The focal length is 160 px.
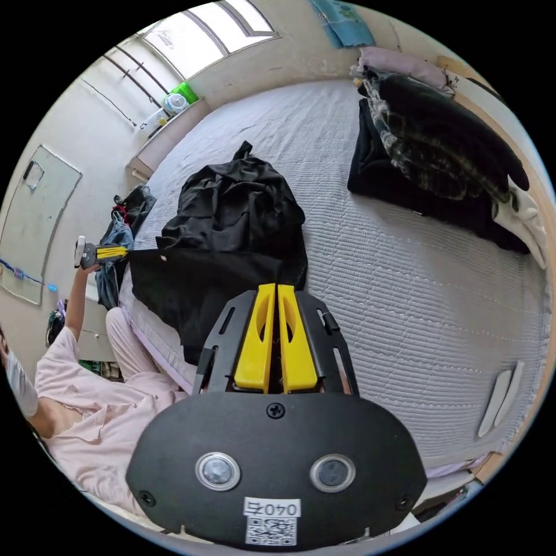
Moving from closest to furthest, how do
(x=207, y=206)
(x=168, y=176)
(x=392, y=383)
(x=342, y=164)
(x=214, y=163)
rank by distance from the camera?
(x=392, y=383) → (x=342, y=164) → (x=207, y=206) → (x=214, y=163) → (x=168, y=176)

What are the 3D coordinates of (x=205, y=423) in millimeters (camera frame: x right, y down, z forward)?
(-25, 46, 39)

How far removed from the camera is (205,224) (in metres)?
0.420

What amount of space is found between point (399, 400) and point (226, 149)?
3.284 feet

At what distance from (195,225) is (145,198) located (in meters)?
0.643

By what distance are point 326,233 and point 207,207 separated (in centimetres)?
36.8

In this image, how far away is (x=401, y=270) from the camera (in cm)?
23.2

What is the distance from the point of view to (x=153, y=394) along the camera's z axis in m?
0.388

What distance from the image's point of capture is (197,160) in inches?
25.93

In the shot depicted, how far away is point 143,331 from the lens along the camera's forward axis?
1.423ft

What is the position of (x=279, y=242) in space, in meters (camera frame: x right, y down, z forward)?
(0.000, -0.079, 0.301)

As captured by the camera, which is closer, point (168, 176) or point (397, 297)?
point (397, 297)

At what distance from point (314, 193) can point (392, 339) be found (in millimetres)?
333

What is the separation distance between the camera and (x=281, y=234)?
0.297 metres

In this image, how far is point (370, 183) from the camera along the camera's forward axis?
0.249 metres

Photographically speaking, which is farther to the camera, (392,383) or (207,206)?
(207,206)

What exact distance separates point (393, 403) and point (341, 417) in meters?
0.254

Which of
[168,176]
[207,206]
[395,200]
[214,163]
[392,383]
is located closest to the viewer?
[392,383]

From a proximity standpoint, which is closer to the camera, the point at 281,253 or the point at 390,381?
the point at 390,381

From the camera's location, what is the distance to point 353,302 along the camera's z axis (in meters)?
0.247

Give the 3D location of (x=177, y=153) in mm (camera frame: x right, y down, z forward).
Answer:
(-823, -1052, 901)

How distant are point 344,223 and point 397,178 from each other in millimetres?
137

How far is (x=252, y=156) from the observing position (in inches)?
18.62
